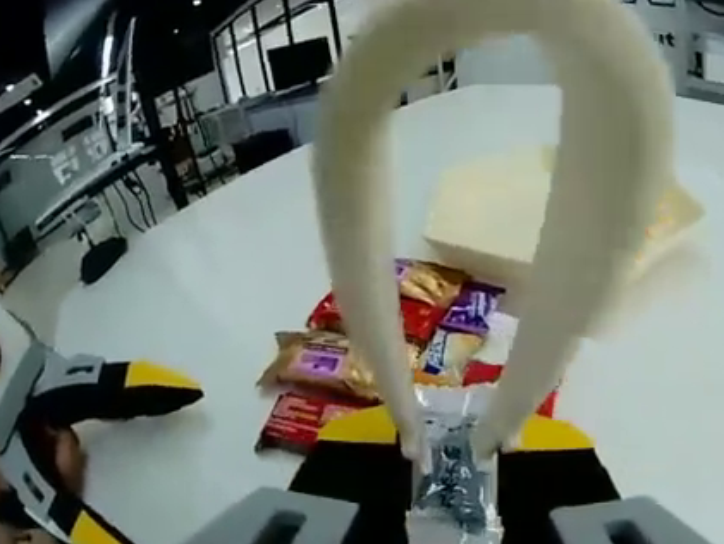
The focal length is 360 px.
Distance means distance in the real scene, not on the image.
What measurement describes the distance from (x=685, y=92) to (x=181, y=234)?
7.632ft

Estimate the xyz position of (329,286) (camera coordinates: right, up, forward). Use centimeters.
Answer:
(-2.4, -1.1, 26.7)

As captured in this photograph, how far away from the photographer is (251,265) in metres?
0.327

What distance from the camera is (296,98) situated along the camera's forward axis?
7.188 feet

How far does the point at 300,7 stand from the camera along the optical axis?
370.3cm

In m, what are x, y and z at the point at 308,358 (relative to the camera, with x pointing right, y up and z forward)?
(-0.029, -0.045, 0.184)

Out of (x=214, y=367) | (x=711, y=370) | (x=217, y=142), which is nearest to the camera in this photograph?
(x=711, y=370)

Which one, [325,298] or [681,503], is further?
[325,298]

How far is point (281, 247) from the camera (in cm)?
34.4

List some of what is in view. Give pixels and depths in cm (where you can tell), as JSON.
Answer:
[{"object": "bars", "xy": [322, 360], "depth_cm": 18.0}, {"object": "small clear packet", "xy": [451, 469]}, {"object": "tray", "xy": [484, 214], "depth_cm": 27.5}]

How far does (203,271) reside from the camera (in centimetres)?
34.8

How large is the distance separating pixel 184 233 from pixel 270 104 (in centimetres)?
233.6

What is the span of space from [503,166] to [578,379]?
0.756 ft

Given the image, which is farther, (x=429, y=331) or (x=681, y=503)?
(x=429, y=331)

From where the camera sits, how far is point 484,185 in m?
0.303

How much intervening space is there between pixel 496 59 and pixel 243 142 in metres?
1.914

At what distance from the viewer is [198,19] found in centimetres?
414.0

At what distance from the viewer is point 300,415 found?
6.30 inches
